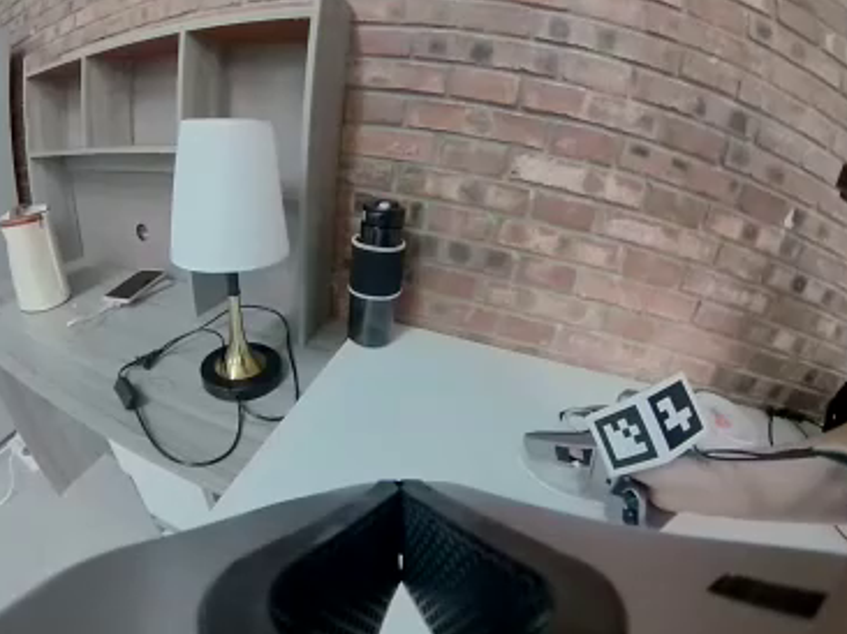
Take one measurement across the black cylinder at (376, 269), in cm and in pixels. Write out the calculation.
True span ≈ 25.2 cm
Edge pixels: (372, 346), (381, 200)
Apparent span = √((381 - 372)² + (346 - 200)²) = 146 px
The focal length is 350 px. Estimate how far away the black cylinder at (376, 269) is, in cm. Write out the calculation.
Depth = focal length × true span / apparent span = 350 × 25.2 / 146 = 60.4 cm
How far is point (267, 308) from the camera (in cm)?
74.6
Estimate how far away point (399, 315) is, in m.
0.723
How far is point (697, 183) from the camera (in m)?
0.466
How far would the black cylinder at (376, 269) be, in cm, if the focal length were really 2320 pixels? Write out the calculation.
Depth = focal length × true span / apparent span = 2320 × 25.2 / 146 = 400.4 cm
